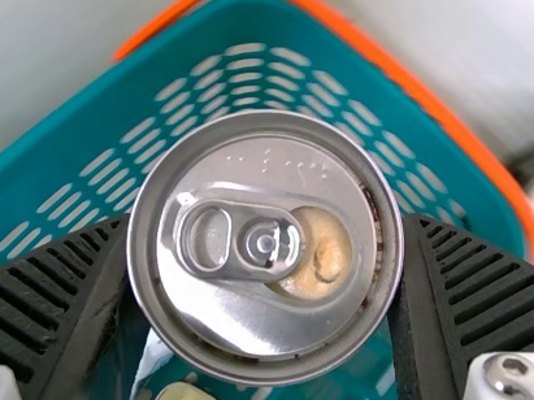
I'm wondering whether the can is less wide than 97 mm. yes
The can — depth? around 105 mm
Say how far the can @ (267,243) is from the basket @ (246,43). around 278 mm
